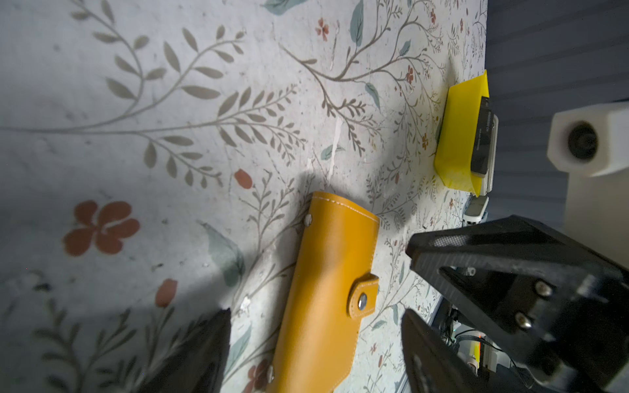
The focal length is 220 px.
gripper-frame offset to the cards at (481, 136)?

right by 216 mm, up by 27 mm, forward by 219 mm

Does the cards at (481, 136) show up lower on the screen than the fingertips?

no

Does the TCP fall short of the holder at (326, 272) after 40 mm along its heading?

no

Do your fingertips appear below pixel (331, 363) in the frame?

no

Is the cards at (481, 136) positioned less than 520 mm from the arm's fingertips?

yes

